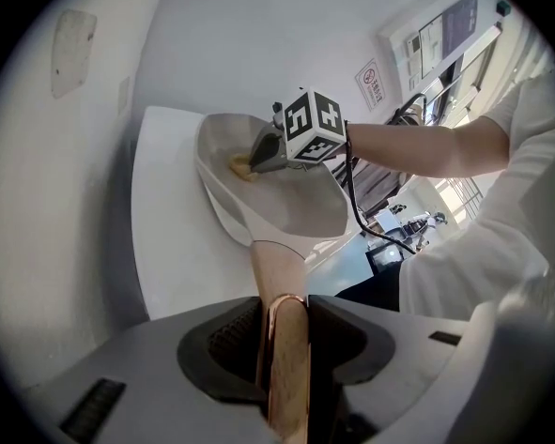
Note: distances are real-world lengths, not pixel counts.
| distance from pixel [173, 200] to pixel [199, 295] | 11.7 centimeters |
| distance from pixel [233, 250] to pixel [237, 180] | 16.0 centimeters |
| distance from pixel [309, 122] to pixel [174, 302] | 24.1 centimeters |
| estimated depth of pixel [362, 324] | 4.8 centimeters |
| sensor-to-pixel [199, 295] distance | 12.5 centimeters |
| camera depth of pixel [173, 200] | 15.6 centimeters |
